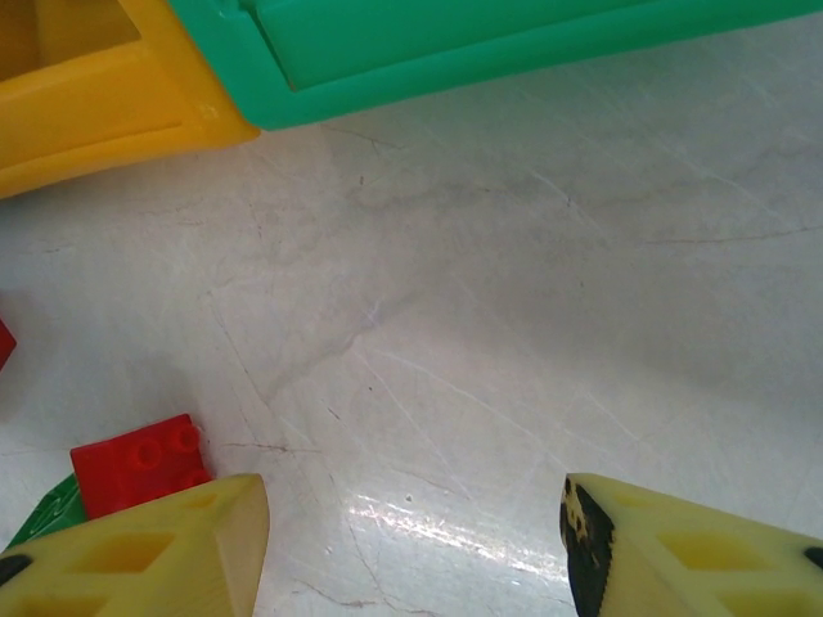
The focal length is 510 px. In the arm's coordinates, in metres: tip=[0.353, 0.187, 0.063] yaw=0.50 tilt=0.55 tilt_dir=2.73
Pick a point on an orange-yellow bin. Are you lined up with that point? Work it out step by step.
Orange-yellow bin: pixel (107, 84)
Spot straight below the gripper: (476, 430)
Gap right in the image ≈ -0.080 m
Gap up in the image ≈ 0.091 m
Image right, in the arm's axes = (cos(yaw), sin(yaw)) = (cos(0.50), sin(0.50)) = (0.878, 0.479)
Image up, in the arm's axes = (-sin(yaw), cos(yaw)) = (-0.479, 0.878)
Move = gap right × image right + gap up × image up = -0.080 × (0.878, 0.479) + 0.091 × (-0.479, 0.878) = (-0.114, 0.042) m
Target = tip + move = (0.353, 0.187) + (-0.114, 0.042) = (0.239, 0.229) m
Distance to move = √((-0.114)² + 0.042²) = 0.121 m
Lined up (within 0.02 m)? 0.121 ≥ 0.02, so no
